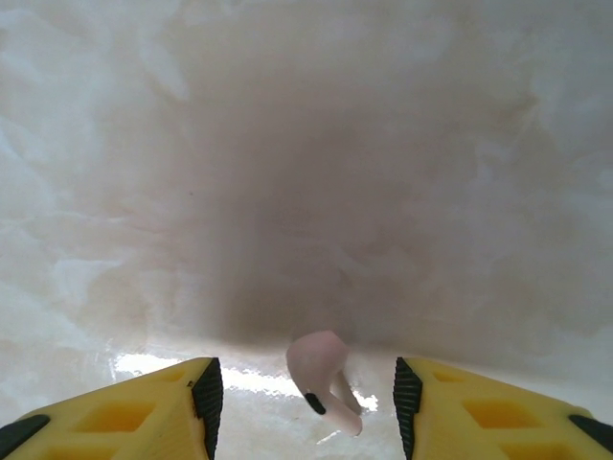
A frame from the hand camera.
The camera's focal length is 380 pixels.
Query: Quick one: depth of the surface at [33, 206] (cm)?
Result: Approx. 10.7cm.
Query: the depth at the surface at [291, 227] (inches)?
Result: Approx. 3.9in.
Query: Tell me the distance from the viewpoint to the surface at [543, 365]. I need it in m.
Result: Approx. 0.100m.
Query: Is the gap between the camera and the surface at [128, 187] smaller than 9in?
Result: Yes.
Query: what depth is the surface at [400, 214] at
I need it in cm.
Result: Approx. 9.7cm.
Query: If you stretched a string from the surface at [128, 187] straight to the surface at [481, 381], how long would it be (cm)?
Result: Approx. 9.8cm.
